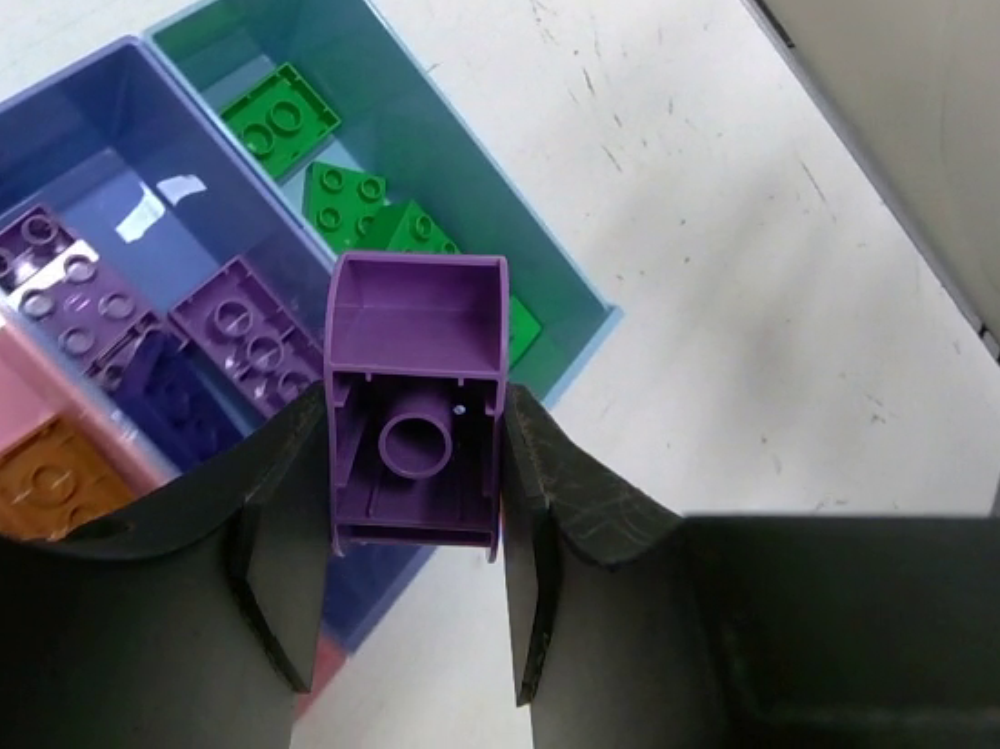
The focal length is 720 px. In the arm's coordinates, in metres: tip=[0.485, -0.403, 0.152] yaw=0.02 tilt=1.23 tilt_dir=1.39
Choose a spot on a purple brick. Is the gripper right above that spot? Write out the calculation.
Purple brick: pixel (417, 395)
Spot straight below the gripper: (418, 399)
Offset right in the picture ≈ -0.008 m
Offset up in the picture ≈ -0.002 m
Picture right, in the arm's axes = (cos(yaw), sin(yaw)) = (cos(0.02), sin(0.02)) = (1.000, 0.020)
Picture up, in the arm's axes = (-sin(yaw), cos(yaw)) = (-0.020, 1.000)
Move = offset right × picture right + offset up × picture up = -0.008 × (1.000, 0.020) + (-0.002) × (-0.020, 1.000) = (-0.008, -0.002) m
Target = tip + move = (0.485, -0.403) + (-0.008, -0.002) = (0.477, -0.405) m
Length of the move = √((-0.008)² + (-0.002)²) = 0.008 m
Lined up (within 0.02 m)? 0.008 < 0.02, so yes
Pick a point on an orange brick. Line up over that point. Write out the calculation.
Orange brick: pixel (50, 479)
Spot straight below the gripper: (418, 399)
Offset right in the picture ≈ -0.065 m
Offset up in the picture ≈ -0.012 m
Picture right, in the arm's axes = (cos(yaw), sin(yaw)) = (cos(0.02), sin(0.02)) = (1.000, 0.020)
Picture up, in the arm's axes = (-sin(yaw), cos(yaw)) = (-0.020, 1.000)
Move = offset right × picture right + offset up × picture up = -0.065 × (1.000, 0.020) + (-0.012) × (-0.020, 1.000) = (-0.065, -0.013) m
Target = tip + move = (0.485, -0.403) + (-0.065, -0.013) = (0.420, -0.416) m
Length of the move = √((-0.065)² + (-0.013)²) = 0.066 m
Lined up before the move (within 0.02 m)? 0.066 ≥ 0.02, so no
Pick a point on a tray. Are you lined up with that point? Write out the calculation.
Tray: pixel (462, 131)
Spot straight below the gripper: (418, 399)
Offset right in the picture ≈ 0.044 m
Offset up in the picture ≈ 0.107 m
Picture right, in the arm's axes = (cos(yaw), sin(yaw)) = (cos(0.02), sin(0.02)) = (1.000, 0.020)
Picture up, in the arm's axes = (-sin(yaw), cos(yaw)) = (-0.020, 1.000)
Move = offset right × picture right + offset up × picture up = 0.044 × (1.000, 0.020) + 0.107 × (-0.020, 1.000) = (0.042, 0.108) m
Target = tip + move = (0.485, -0.403) + (0.042, 0.108) = (0.527, -0.295) m
Length of the move = √(0.042² + 0.108²) = 0.116 m
Lined up (within 0.02 m)? 0.116 ≥ 0.02, so no
